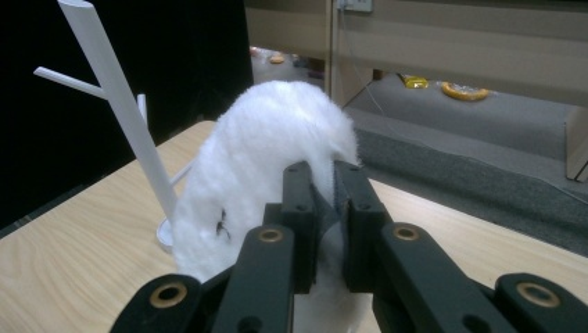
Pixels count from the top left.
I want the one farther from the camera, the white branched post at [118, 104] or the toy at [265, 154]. The white branched post.
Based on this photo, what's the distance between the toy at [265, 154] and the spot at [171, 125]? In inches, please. 55.7 in.
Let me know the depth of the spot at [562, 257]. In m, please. 0.327 m.
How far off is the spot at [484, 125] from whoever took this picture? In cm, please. 166.7 cm.
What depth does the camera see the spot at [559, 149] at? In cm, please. 148.2 cm.
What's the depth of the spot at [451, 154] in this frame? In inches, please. 58.9 in.
